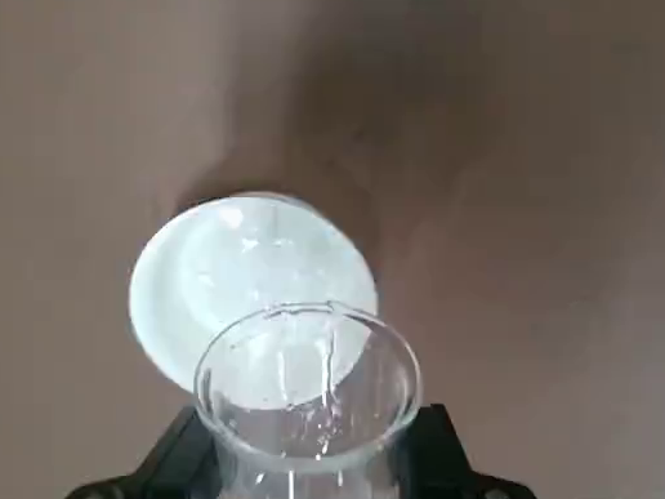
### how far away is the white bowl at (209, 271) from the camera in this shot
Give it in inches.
around 9.8 in

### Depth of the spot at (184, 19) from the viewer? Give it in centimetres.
around 23.0 cm

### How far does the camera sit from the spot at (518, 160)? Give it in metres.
around 0.260 m

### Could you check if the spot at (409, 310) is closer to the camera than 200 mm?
no

